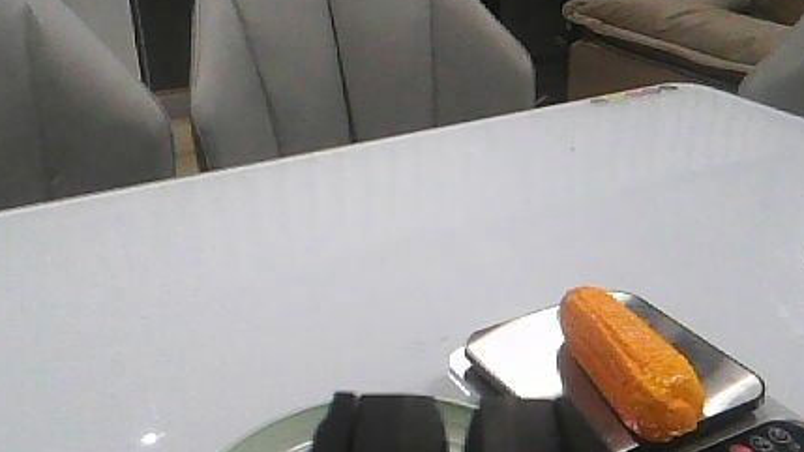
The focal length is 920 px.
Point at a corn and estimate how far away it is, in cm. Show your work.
Position in the image: (640, 372)
Edges: (597, 385), (662, 335)
Apparent size = sqrt((662 - 597)**2 + (385 - 335)**2) = 82 px
True size ~ 4.5 cm
Depth = focal length * true size / apparent size = 920 * 4.5 / 82 = 50.5 cm
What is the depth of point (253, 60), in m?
1.208
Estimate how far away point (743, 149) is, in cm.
98.9
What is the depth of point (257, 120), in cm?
120.4
